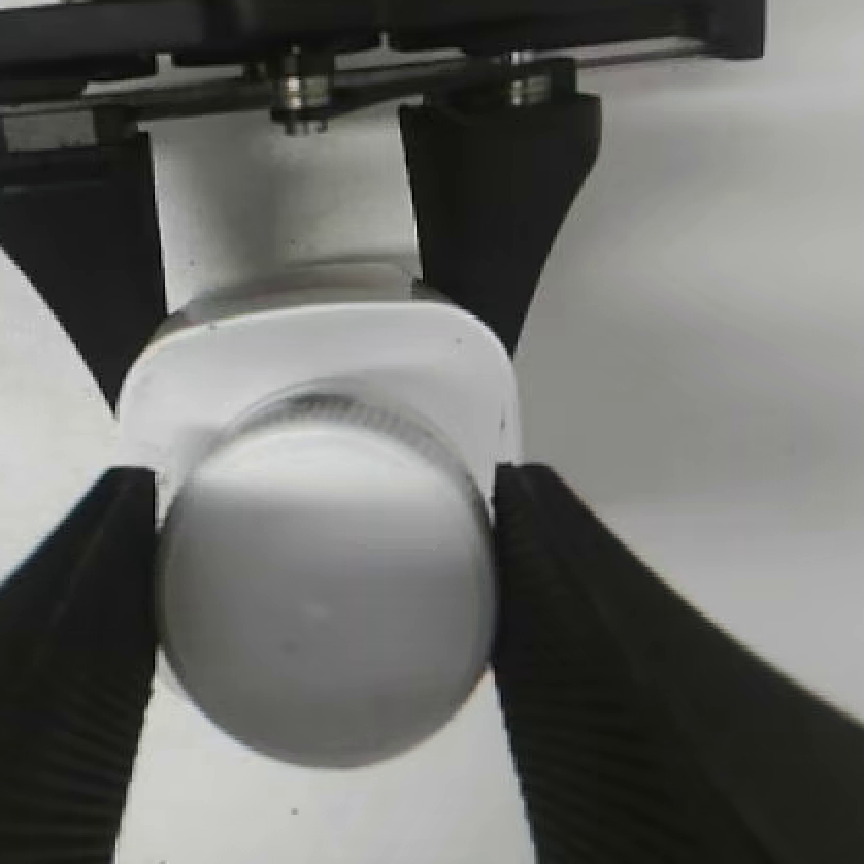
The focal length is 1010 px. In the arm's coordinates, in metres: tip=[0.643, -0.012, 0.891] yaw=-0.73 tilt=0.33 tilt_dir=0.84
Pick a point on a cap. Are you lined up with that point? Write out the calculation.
Cap: pixel (324, 601)
Where the gripper would land: (328, 543)
Offset right in the picture ≈ -0.001 m
Offset up in the picture ≈ -0.001 m
Picture right, in the arm's axes = (cos(yaw), sin(yaw)) = (cos(-0.73), sin(-0.73)) = (0.745, -0.667)
Picture up, in the arm's axes = (-sin(yaw), cos(yaw)) = (0.667, 0.745)
Move = offset right · picture right + offset up · picture up = -0.001 · (0.745, -0.667) + (-0.001) · (0.667, 0.745) = (-0.001, 0.000) m
Target = tip + move = (0.643, -0.012) + (-0.001, 0.000) = (0.642, -0.012) m
Distance to move = √((-0.001)² + 0.000²) = 0.001 m
Lined up (within 0.02 m)? 0.001 < 0.02, so yes
